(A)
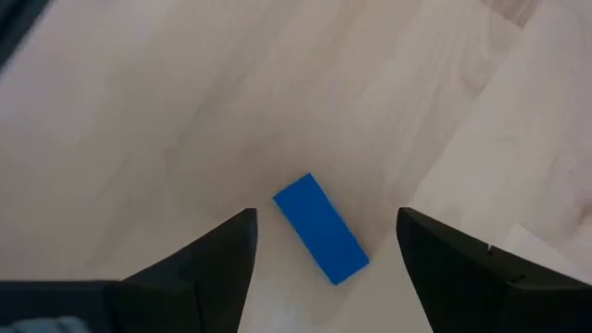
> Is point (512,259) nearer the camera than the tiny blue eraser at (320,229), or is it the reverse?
point (512,259)
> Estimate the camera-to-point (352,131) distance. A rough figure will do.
approx. 14 centimeters
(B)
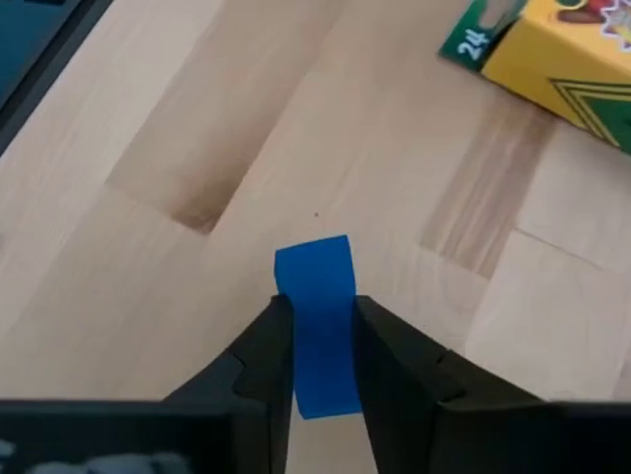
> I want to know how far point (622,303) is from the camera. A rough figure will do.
approx. 15 centimeters
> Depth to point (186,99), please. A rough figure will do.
approx. 16 centimeters
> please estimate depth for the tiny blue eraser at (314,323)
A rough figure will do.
approx. 10 centimeters
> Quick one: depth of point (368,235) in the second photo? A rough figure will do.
approx. 15 centimeters
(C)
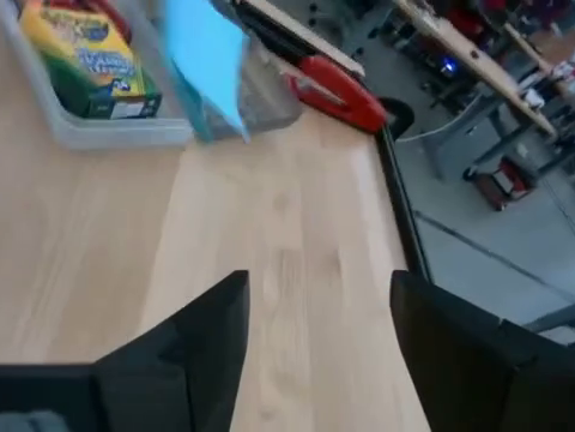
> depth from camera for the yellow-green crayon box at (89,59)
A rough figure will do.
approx. 30 centimeters
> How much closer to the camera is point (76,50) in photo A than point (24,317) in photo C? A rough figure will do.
8 centimeters
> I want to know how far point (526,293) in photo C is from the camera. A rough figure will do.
approx. 275 centimeters
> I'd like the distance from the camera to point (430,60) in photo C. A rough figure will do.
approx. 440 centimeters
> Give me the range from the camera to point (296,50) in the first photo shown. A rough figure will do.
approx. 13 centimeters
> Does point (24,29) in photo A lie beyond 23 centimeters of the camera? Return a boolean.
false
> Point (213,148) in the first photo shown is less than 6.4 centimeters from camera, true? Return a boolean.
false
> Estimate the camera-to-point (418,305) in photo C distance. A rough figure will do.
approx. 9 centimeters
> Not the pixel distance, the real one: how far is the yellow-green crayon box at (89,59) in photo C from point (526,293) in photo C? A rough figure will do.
approx. 315 centimeters
